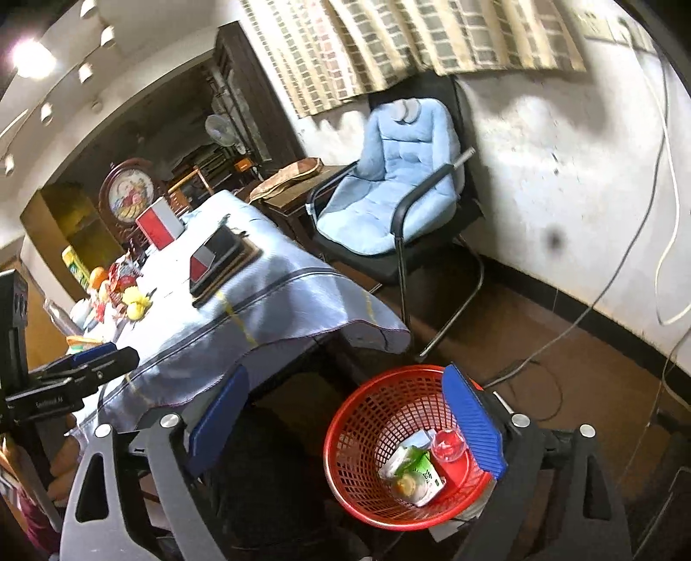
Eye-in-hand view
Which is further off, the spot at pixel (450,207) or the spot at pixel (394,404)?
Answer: The spot at pixel (450,207).
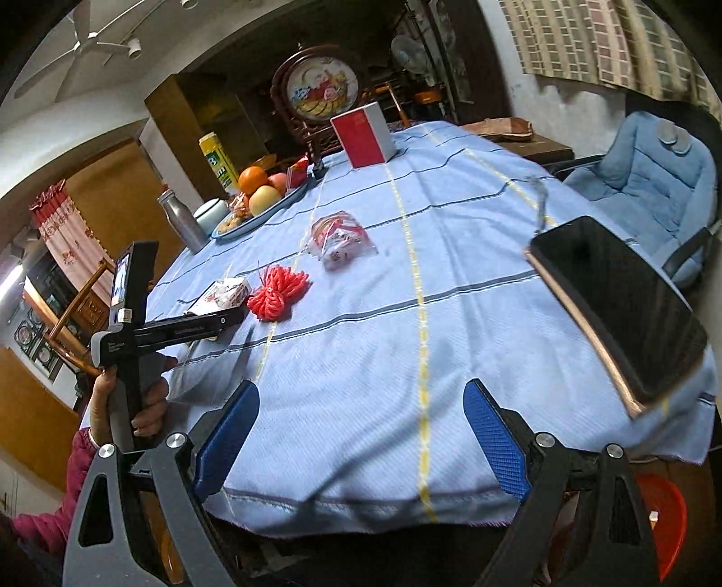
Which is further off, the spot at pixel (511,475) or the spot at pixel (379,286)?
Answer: The spot at pixel (379,286).
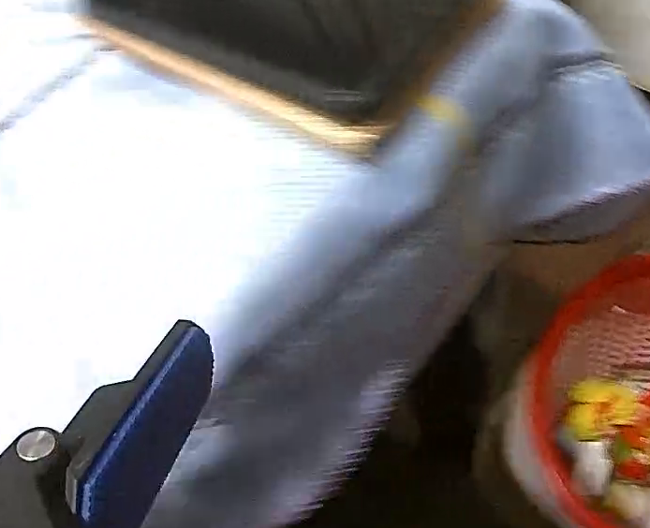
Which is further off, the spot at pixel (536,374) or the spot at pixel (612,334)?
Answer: The spot at pixel (612,334).
